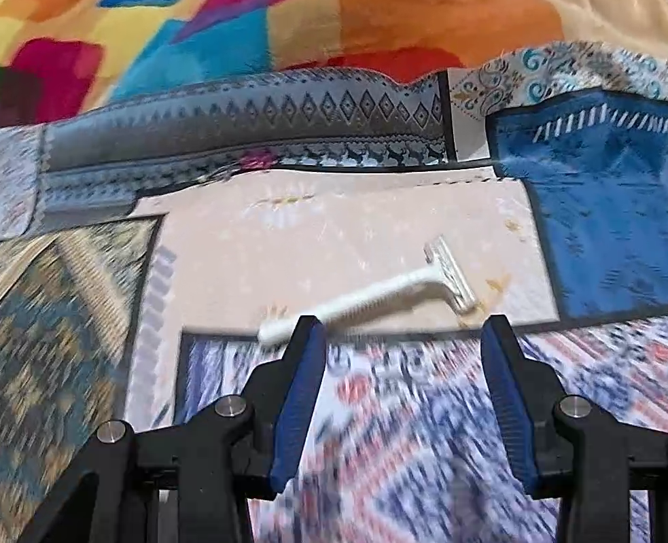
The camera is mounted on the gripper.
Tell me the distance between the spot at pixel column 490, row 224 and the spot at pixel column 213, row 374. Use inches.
6.6 in
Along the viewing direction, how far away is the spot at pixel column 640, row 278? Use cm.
19.5 cm
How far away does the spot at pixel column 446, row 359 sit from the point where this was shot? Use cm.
18.7 cm
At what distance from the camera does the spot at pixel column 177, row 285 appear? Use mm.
217 mm
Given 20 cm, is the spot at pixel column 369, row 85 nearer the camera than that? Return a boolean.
false
